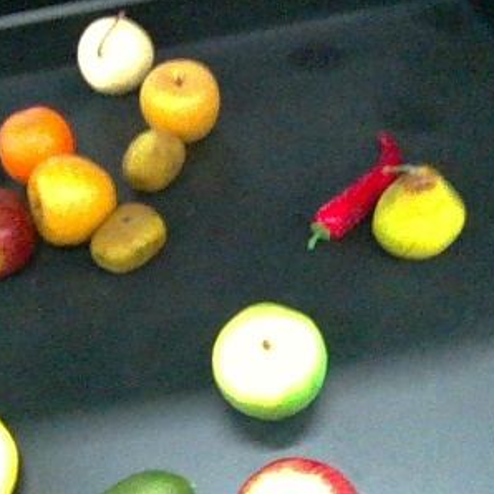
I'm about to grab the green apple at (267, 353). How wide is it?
It measures about 81mm.
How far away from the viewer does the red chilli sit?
Maybe 596mm.
